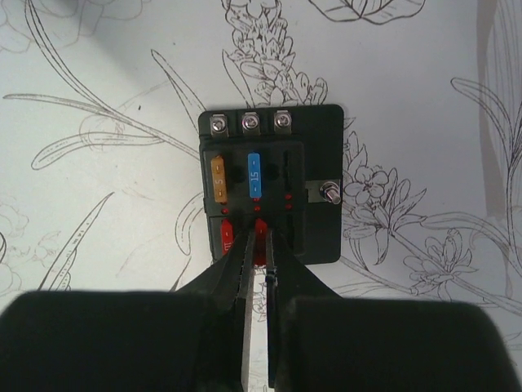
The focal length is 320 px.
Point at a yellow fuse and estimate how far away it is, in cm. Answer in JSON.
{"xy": [216, 162], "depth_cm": 14.0}
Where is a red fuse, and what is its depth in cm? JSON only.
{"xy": [227, 230], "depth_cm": 15.0}
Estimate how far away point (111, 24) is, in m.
0.142
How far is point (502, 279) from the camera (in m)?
0.196
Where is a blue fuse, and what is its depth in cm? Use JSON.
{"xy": [254, 159], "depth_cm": 14.1}
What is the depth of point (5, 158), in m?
0.156
